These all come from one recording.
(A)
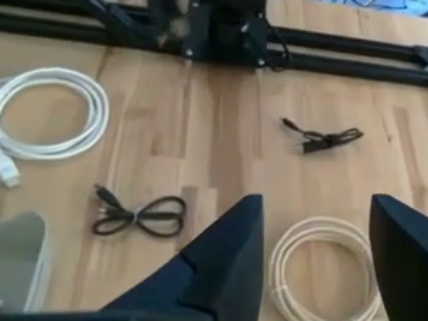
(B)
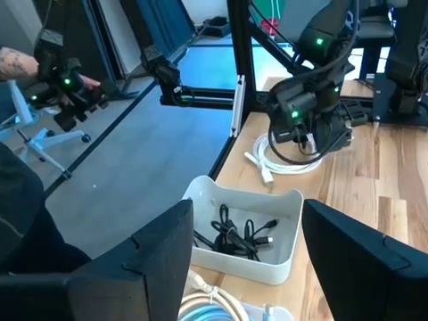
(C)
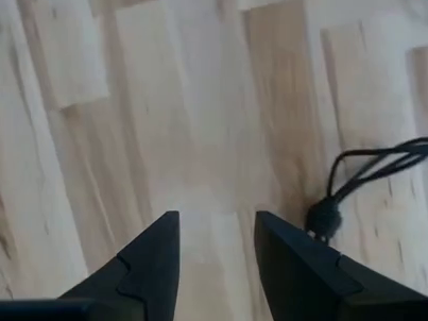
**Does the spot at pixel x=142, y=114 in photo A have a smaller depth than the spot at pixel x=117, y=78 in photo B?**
Yes

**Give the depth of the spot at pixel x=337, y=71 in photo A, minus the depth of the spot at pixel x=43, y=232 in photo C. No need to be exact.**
49 cm

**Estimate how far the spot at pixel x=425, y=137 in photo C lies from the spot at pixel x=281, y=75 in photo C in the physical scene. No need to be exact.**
About 10 cm

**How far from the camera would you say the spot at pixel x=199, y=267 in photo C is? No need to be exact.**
About 23 cm

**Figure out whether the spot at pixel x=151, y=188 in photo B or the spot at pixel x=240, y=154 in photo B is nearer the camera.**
The spot at pixel x=240, y=154 in photo B

